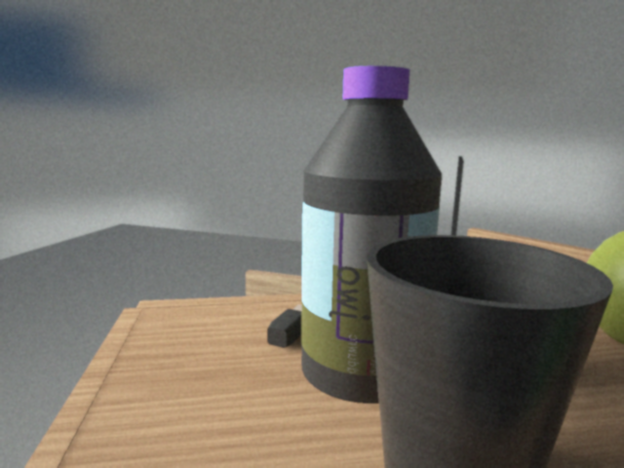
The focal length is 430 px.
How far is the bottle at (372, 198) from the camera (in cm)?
19.5
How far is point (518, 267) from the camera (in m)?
0.16
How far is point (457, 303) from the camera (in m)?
0.11
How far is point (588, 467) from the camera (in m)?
0.17
